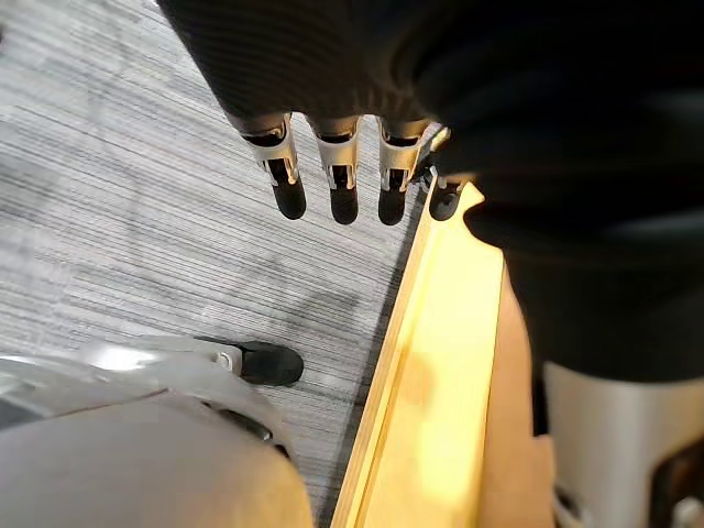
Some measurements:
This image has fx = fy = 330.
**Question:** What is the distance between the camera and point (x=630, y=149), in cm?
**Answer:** roughly 4.1 cm

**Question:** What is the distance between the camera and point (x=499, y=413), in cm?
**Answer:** roughly 42.0 cm

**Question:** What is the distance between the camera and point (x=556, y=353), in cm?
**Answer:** roughly 6.2 cm

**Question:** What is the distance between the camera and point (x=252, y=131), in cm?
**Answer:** roughly 10.6 cm

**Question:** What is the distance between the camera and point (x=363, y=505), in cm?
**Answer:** roughly 37.8 cm

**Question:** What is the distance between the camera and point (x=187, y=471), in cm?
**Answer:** roughly 8.9 cm

